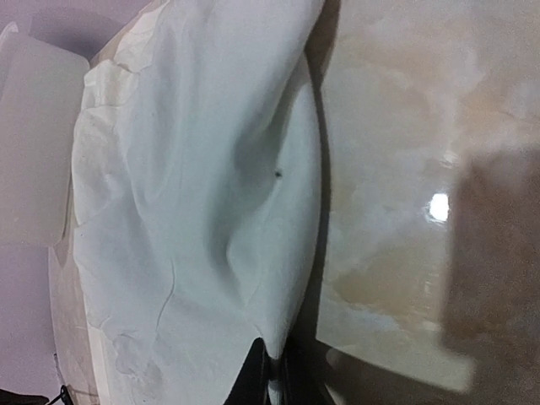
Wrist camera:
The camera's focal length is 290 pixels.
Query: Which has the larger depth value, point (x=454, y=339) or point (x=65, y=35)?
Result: Point (x=65, y=35).
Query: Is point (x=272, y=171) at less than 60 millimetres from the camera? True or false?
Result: False.
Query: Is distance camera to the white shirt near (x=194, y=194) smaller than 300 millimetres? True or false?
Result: True.
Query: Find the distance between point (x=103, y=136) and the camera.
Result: Estimated at 189 millimetres.
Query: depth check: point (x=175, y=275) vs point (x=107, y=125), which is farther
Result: Point (x=107, y=125) lies farther out.
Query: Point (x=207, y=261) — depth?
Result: It's about 110 millimetres away.
